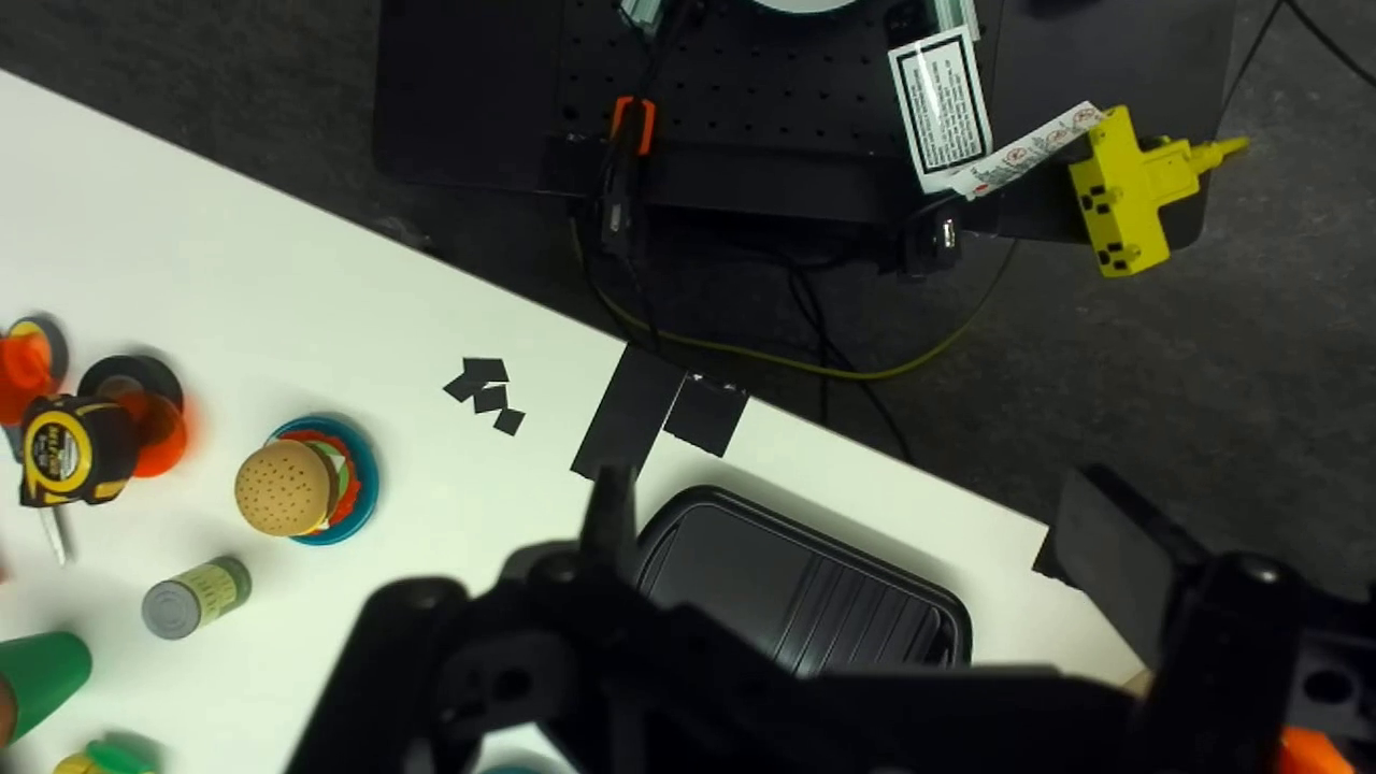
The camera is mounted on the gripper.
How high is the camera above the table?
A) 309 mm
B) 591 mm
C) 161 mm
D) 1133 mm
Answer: B) 591 mm
